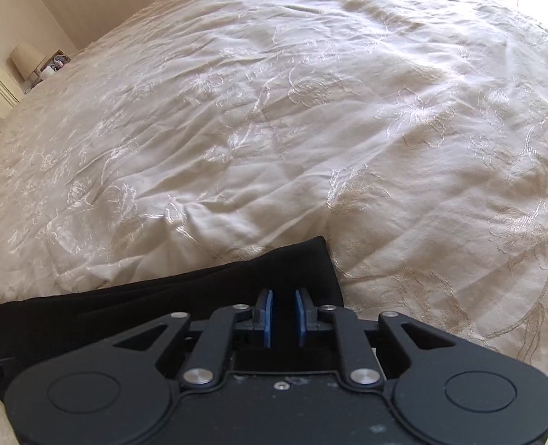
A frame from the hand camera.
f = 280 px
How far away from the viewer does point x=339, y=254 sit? approx. 0.182m
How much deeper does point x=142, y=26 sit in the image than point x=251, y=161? approx. 0.512m
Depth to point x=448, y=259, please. approx. 0.149m
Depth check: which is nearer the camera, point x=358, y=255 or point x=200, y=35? point x=358, y=255
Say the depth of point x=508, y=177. approx. 0.155m
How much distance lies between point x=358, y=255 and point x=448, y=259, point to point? approx. 0.059m
